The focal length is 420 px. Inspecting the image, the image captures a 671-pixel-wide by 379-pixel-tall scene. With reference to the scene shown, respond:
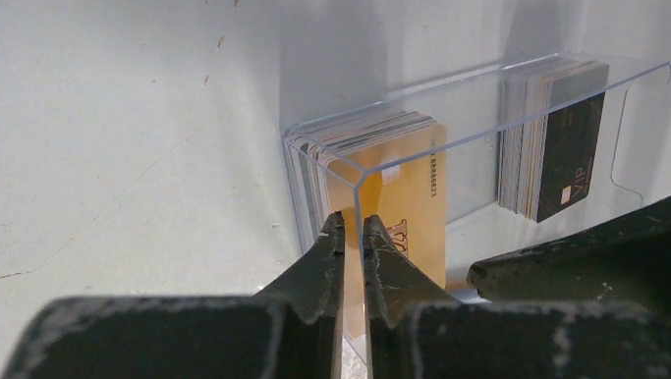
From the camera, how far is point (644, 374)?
3.0cm

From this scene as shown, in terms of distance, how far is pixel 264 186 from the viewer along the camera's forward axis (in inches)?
7.26

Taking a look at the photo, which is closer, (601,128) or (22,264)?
(22,264)

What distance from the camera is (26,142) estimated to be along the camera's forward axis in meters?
0.14

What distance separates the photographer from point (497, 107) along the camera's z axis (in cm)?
24.0

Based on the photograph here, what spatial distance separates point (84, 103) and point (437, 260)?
0.499 feet

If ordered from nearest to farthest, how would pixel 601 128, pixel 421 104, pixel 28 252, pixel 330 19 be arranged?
pixel 28 252
pixel 330 19
pixel 421 104
pixel 601 128

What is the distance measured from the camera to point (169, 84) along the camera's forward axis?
0.497 feet

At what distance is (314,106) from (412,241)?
0.234 ft

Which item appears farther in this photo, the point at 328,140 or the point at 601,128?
the point at 601,128

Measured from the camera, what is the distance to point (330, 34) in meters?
0.17

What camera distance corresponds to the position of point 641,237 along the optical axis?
0.371ft

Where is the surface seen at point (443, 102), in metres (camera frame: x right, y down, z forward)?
(0.057, -0.046, 0.218)

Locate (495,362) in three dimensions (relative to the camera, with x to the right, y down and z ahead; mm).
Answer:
(12, 13, 31)

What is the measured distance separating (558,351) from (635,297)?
4.69 inches

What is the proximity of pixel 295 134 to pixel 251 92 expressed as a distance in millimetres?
25

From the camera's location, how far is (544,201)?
0.24m

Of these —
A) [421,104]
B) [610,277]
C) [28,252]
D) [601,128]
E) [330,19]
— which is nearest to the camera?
[610,277]

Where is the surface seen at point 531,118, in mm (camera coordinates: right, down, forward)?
(107, -39, 221)

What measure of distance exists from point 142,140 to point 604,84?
235mm

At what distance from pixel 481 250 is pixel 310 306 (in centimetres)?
23.3

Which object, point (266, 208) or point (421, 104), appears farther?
point (421, 104)

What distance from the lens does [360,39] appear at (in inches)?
7.11
